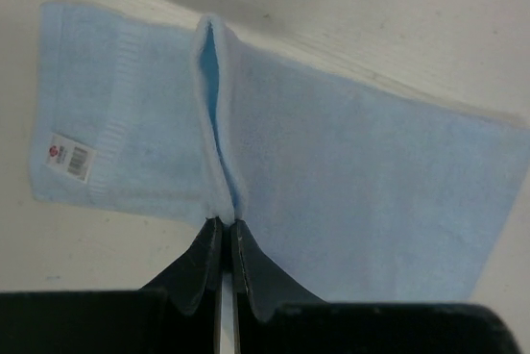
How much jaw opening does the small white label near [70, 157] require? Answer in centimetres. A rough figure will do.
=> about 4 cm
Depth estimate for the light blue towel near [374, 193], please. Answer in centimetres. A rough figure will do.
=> about 31 cm
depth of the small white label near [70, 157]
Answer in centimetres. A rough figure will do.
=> about 33 cm
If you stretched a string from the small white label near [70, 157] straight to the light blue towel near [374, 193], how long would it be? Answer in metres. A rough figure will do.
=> about 0.26 m
